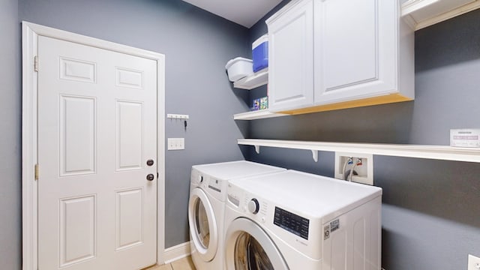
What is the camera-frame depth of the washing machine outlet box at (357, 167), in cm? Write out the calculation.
Edges: (334, 168), (373, 168)
Physical size parallel to the image plane: about 26.8 cm
Apparent size = 373 - 334 = 39 px
Focal length: about 190 px
Distance from the camera = focal length * physical size / apparent size = 190 * 26.8 / 39 = 130.6 cm
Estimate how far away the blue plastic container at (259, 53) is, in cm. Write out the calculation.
Edges: (260, 37), (260, 71)
Physical size parallel to the image plane: about 30.7 cm
Apparent size = 71 - 37 = 34 px
Distance from the camera = focal length * physical size / apparent size = 190 * 30.7 / 34 = 171.6 cm
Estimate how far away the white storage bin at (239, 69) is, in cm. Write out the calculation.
Edges: (226, 69), (252, 69)
Physical size parallel to the image plane: about 27.8 cm
Apparent size = 252 - 226 = 26 px
Distance from the camera = focal length * physical size / apparent size = 190 * 27.8 / 26 = 203.2 cm
